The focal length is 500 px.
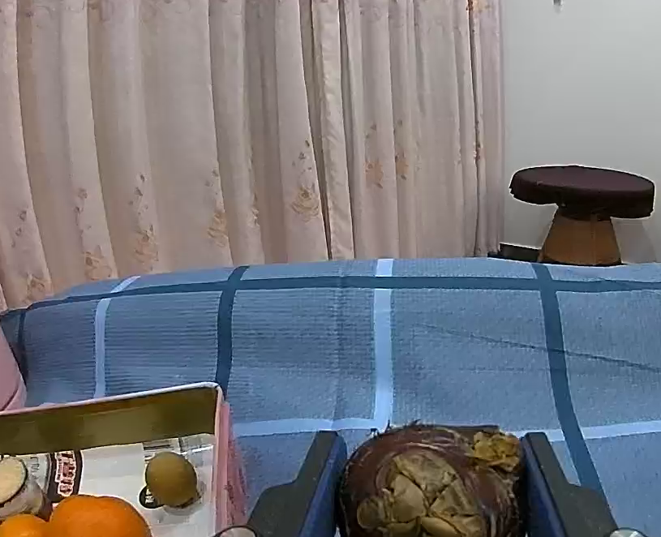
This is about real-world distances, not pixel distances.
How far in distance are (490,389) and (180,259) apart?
1049 millimetres

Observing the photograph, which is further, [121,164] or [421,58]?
[421,58]

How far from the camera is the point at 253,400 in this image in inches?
11.52

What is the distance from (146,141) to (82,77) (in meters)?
0.243

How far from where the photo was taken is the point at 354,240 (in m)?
1.626

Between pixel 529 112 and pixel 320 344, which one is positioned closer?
pixel 320 344

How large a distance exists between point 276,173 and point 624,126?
5.678ft

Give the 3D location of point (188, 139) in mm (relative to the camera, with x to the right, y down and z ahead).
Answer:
(-348, -311, 1143)

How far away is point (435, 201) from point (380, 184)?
42.7 cm

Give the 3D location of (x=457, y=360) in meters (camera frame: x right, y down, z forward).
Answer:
(0.075, 0.054, 0.284)

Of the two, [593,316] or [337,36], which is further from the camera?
[337,36]

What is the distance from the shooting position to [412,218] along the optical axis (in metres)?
1.896

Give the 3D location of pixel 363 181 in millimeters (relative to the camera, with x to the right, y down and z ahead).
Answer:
(103, -285, 1616)

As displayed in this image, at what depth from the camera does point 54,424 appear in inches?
9.53

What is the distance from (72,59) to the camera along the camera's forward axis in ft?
2.771

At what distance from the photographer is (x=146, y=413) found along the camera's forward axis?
0.247m

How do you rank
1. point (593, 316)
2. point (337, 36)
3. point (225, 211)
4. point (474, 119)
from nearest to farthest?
point (593, 316) < point (225, 211) < point (337, 36) < point (474, 119)

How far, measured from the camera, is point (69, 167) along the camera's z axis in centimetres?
90.5

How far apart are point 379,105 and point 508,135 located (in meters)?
1.073

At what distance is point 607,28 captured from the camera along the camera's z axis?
6.314 ft

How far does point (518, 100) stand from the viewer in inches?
91.19

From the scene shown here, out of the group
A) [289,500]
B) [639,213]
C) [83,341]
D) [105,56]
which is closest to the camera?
[289,500]

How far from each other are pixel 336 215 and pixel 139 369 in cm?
124.4
